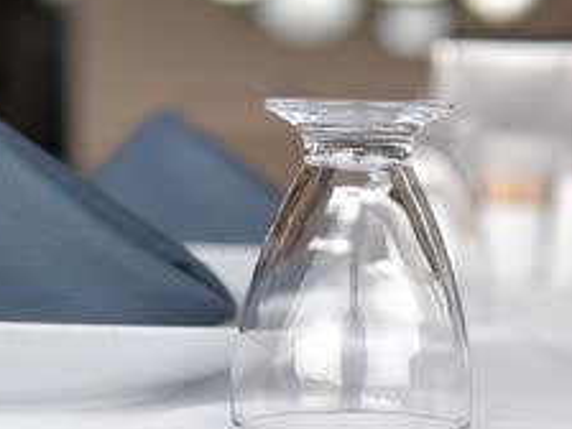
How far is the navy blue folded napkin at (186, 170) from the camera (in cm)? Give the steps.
Edges: (118, 145), (263, 241)
Real size ≈ 14.8 cm
Size in pixels = √((263 − 118)² + (241 − 145)²) = 174 px
Focal length ≈ 1750 px
Distance from the camera = focal length × real size / size in pixels = 1750 × 14.8 / 174 = 148.9 cm
